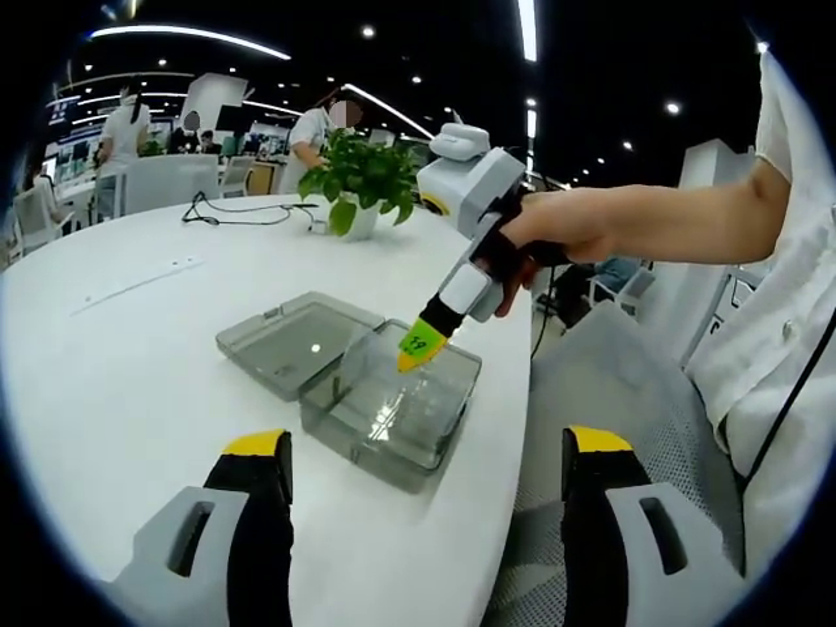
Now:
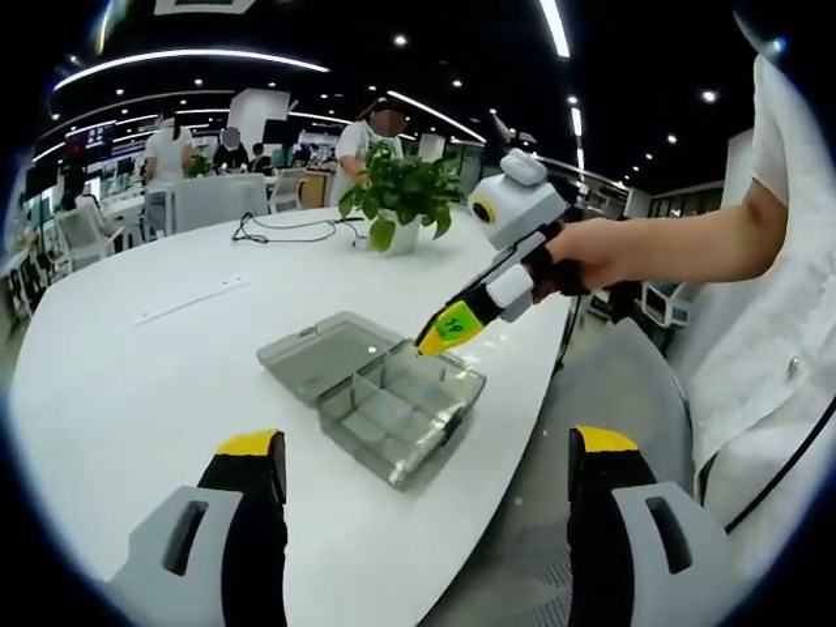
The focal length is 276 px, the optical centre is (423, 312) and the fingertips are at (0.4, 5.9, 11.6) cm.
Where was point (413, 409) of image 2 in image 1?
[404, 397]
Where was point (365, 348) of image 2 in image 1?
[339, 331]
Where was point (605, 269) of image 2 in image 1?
[591, 248]
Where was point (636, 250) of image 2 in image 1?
[626, 225]
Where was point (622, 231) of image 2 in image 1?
[610, 201]
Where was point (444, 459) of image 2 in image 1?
[449, 451]
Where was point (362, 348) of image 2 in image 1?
[336, 331]
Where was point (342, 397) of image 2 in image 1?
[325, 387]
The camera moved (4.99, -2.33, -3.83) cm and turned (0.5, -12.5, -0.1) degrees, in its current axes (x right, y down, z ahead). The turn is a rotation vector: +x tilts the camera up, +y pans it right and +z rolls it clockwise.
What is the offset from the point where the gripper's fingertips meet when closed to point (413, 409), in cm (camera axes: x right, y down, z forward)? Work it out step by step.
In image 1: (404, 397)
Lens distortion: small
With the camera's turn undone = (404, 397) rotated by (-0.5, 12.5, 0.1) degrees = (464, 400)
Disparity in x = 464 - 413 = 51 px
Pixels from centre = 464 - 423 = 41 px
Depth = (focal length * move right - pixels from centre * move ahead) / disparity = (276 * 4.99 - 41 * (-3.83)) / 51 = (1377.24 - (-157.03)) / 51 = 1534.27 / 51 = 30.1 cm
Right of the camera ≈ -1.2 cm
Down from the camera ≈ 11.1 cm
From the fingertips = (right, down, depth) - fingertips = (-1.2, 11.1, 30.1) - (0.4, 5.9, 11.6) = (-1.6, 5.2, 18.5) cm
Between the fingers? no
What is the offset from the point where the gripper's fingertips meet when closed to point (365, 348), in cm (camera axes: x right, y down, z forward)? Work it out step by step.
In image 1: (339, 331)
Lens distortion: small
With the camera's turn undone = (339, 331) rotated by (-0.5, 12.5, 0.1) degrees = (402, 333)
Disparity in x = 402 - 365 = 37 px
Pixels from centre = 402 - 423 = -21 px
Depth = (focal length * move right - pixels from centre * move ahead) / disparity = (276 * 4.99 - (-21) * (-3.83)) / 37 = (1377.24 - 80.43) / 37 = 1296.81 / 37 = 35.0 cm
Right of the camera ≈ -7.6 cm
Down from the camera ≈ 4.6 cm
From the fingertips = (right, down, depth) - fingertips = (-7.6, 4.6, 35.0) - (0.4, 5.9, 11.6) = (-8.0, -1.3, 23.4) cm
Between the fingers? no
